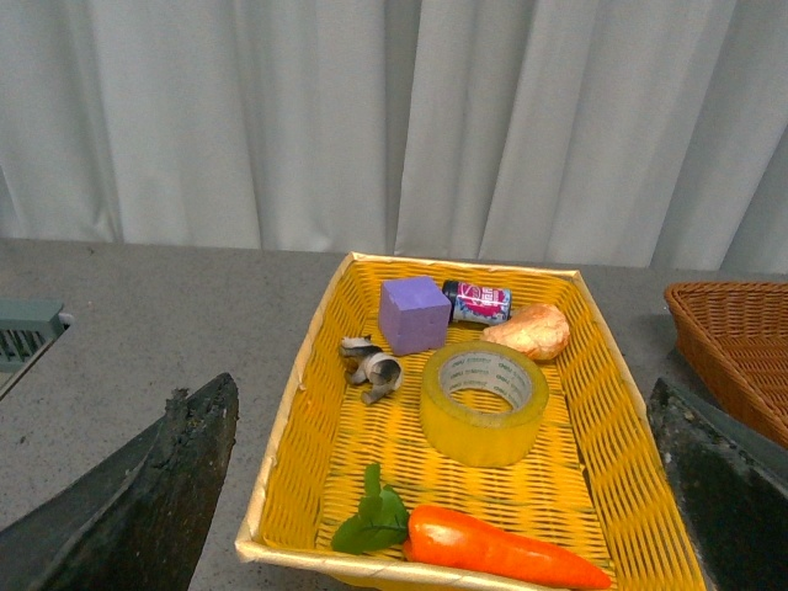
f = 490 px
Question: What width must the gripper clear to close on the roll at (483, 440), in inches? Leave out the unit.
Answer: 3.9

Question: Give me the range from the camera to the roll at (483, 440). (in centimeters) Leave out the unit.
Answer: 39.1

